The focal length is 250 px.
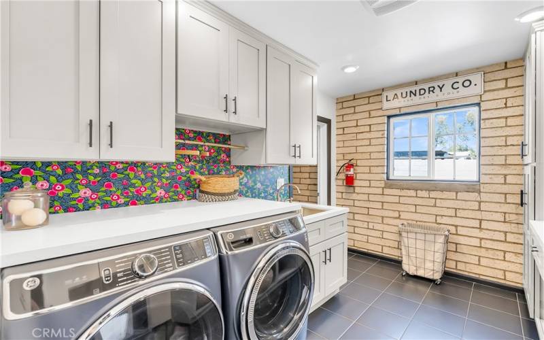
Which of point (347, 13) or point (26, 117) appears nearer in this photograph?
point (26, 117)

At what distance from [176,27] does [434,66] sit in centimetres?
274

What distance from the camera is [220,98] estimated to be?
5.72 feet

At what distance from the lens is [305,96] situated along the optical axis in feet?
8.16

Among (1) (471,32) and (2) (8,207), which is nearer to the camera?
(2) (8,207)

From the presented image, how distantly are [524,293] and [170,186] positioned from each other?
356 centimetres

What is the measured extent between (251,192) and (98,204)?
1.30 metres

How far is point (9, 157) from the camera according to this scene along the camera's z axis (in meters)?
1.02

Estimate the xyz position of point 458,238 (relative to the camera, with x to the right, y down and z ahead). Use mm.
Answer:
(2218, 812, 2953)

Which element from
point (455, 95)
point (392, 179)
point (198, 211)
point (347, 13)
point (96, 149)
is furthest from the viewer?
point (392, 179)

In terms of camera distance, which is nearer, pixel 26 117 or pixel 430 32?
pixel 26 117

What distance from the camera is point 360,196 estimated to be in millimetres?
3764

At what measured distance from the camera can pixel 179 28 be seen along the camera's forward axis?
5.02ft

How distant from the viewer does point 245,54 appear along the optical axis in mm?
1916

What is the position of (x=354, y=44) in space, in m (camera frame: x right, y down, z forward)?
(0.75, -1.14, 2.27)

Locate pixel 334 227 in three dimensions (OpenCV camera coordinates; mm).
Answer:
(594, 548, 2371)

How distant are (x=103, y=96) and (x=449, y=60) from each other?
10.4ft

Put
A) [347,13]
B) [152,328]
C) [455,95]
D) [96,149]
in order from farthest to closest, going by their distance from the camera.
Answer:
[455,95] → [347,13] → [96,149] → [152,328]

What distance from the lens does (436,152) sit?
127 inches

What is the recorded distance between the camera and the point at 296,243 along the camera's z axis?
152 centimetres

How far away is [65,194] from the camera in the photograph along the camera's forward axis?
1.41 m

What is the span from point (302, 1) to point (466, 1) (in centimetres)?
111

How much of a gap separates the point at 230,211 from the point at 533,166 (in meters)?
2.41
